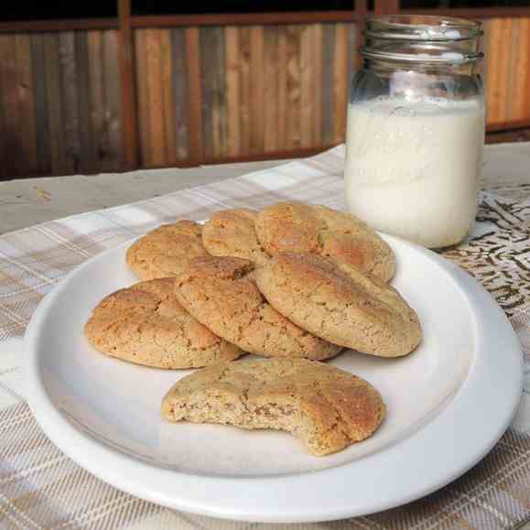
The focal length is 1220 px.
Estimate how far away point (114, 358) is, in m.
0.560
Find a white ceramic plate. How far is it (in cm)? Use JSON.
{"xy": [264, 460], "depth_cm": 48.7}
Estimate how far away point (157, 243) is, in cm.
64.9
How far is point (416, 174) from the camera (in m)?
0.725
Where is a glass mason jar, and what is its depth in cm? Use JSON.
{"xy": [417, 129], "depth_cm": 71.3}
